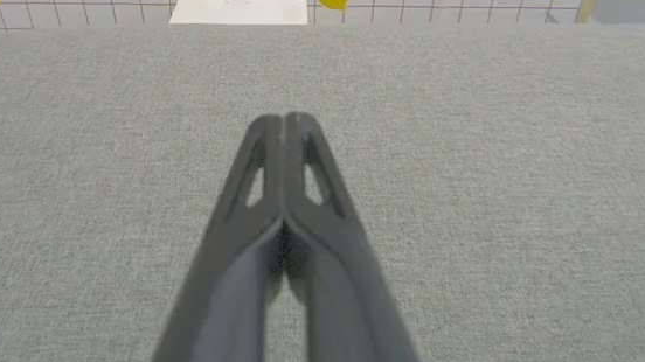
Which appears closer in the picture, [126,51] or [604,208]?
[604,208]

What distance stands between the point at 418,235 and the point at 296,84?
141 millimetres

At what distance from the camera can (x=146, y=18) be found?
946mm

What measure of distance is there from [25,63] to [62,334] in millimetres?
244

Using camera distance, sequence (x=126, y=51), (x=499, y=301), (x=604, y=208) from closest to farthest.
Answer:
(x=499, y=301), (x=604, y=208), (x=126, y=51)

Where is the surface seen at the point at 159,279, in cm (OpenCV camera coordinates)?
(-7.1, 4.3, 25.3)

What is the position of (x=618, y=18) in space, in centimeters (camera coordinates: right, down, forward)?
(60.1, -33.4, 119.1)

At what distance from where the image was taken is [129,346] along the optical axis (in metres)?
0.231

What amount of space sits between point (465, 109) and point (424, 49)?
0.075 m

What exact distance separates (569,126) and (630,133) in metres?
0.032

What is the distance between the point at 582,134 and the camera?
33.4cm

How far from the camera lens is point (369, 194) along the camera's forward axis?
292 mm

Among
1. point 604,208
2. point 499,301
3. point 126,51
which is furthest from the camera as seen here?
point 126,51

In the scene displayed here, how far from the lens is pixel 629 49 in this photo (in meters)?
0.412

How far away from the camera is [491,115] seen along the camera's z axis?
34.5 centimetres

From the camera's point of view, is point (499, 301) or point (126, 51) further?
point (126, 51)

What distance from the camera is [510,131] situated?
1.098ft

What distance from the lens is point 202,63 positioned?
1.281 ft

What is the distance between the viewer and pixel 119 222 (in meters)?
0.275

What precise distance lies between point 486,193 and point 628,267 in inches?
2.59

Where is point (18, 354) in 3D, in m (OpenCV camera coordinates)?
(-0.120, 0.069, 0.226)

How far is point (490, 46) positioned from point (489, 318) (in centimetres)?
23.2

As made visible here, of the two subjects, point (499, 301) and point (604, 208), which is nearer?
point (499, 301)
